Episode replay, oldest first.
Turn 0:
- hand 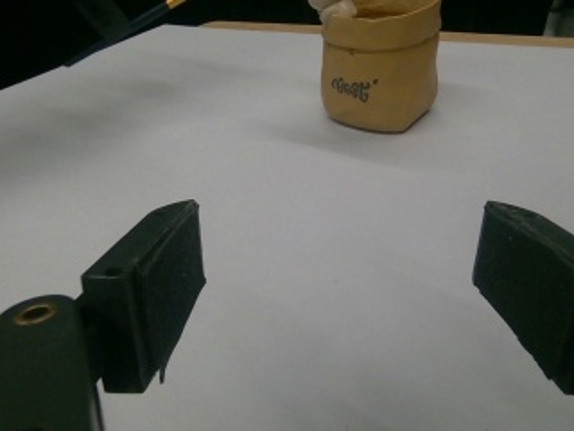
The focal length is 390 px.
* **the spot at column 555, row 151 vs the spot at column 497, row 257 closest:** the spot at column 497, row 257
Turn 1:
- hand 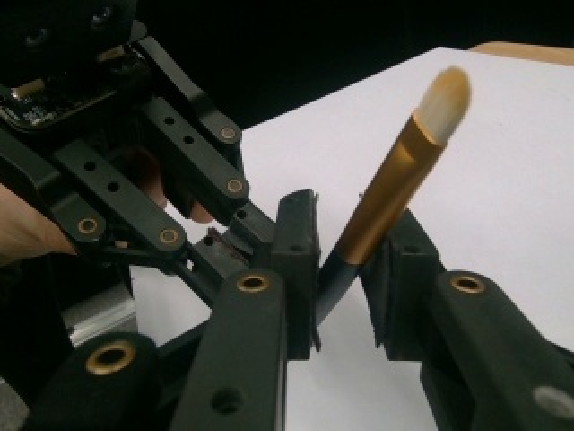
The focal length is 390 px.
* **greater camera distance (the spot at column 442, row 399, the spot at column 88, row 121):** the spot at column 88, row 121
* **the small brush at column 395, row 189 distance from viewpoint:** 7.2 cm
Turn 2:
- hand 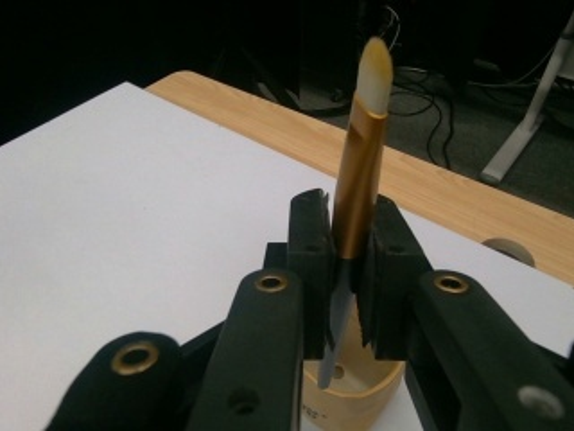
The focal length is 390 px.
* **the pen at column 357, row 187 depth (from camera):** 8.4 cm
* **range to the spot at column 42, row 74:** 91.6 cm
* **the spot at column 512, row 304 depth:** 28.6 cm
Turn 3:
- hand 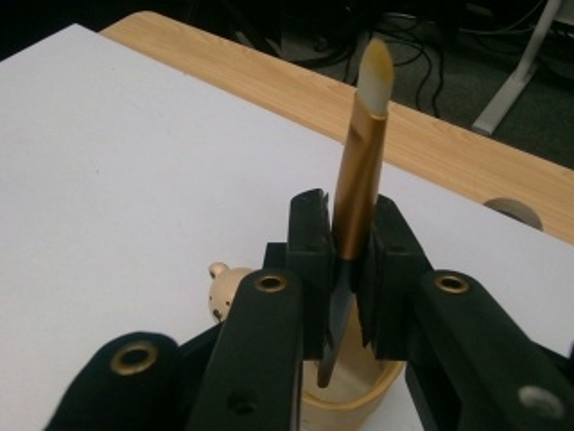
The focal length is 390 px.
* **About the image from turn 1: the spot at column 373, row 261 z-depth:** 9.1 cm
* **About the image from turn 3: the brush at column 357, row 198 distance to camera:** 8.5 cm
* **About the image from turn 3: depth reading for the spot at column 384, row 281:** 8.0 cm
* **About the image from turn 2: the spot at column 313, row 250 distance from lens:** 8.2 cm
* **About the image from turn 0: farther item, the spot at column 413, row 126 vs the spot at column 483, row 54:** the spot at column 483, row 54
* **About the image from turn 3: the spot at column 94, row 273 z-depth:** 28.2 cm
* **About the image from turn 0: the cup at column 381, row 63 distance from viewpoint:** 24.0 cm
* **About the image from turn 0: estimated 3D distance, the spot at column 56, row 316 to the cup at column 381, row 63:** 22.9 cm
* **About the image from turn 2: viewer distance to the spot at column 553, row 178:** 132.9 cm
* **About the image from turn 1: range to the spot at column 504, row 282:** 21.3 cm
